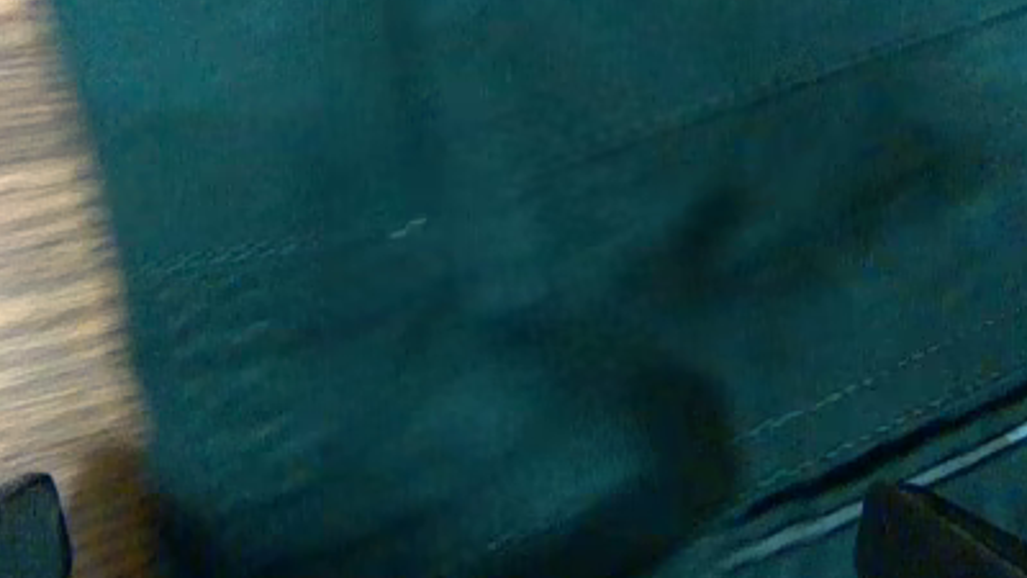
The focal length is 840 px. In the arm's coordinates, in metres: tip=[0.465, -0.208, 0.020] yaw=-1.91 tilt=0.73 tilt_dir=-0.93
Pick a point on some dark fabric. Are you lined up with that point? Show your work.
Dark fabric: at (496, 335)
Spot straight below the gripper: (400, 488)
Gap right in the picture ~ 0.014 m
Gap up in the picture ~ 0.022 m
Picture right, in the arm's axes = (cos(yaw), sin(yaw)) = (cos(-1.91), sin(-1.91)) = (-0.333, -0.943)
Picture up, in the arm's axes = (-sin(yaw), cos(yaw)) = (0.943, -0.333)
Move = gap right * picture right + gap up * picture up = 0.014 * (-0.333, -0.943) + 0.022 * (0.943, -0.333) = (0.016, -0.021) m
Target = tip + move = (0.465, -0.208) + (0.016, -0.021) = (0.481, -0.229) m
Length of the move = sqrt(0.016**2 + (-0.021)**2) = 0.026 m
Lined up (within 0.02 m)? 0.026 >= 0.02, so no
